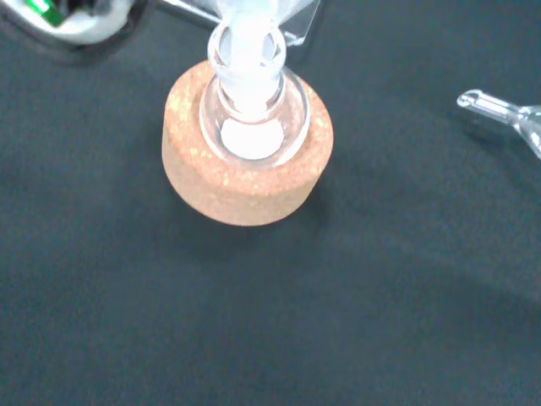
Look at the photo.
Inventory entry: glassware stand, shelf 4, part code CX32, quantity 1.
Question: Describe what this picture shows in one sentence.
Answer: A clear glass vessel sits on a round cork stand on a dark surface, with another piece of clear glass at the right edge and partly visible objects along the top.

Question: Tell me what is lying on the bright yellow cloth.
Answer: The cloth isn't yellow; it is dark, nearly black, and glass items and a round stand are on it.

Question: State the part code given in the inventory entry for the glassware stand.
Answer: The part code is CX32.

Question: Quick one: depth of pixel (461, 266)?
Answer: Around 26.2 cm

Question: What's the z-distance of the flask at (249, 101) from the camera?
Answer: Around 21.5 cm

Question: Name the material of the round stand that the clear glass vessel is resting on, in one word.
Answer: Cork

